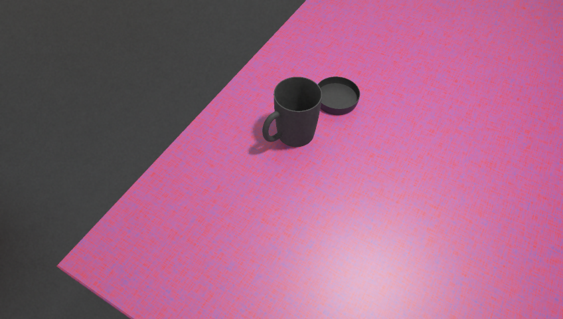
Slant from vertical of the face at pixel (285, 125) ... 3 deg
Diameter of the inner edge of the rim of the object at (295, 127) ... 7.1 cm
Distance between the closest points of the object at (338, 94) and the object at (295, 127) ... 3.4 cm
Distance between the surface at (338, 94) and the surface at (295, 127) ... 15.6 cm
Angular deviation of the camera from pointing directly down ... 35 deg
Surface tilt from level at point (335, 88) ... 0 deg
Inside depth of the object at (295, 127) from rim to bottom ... 9.1 cm
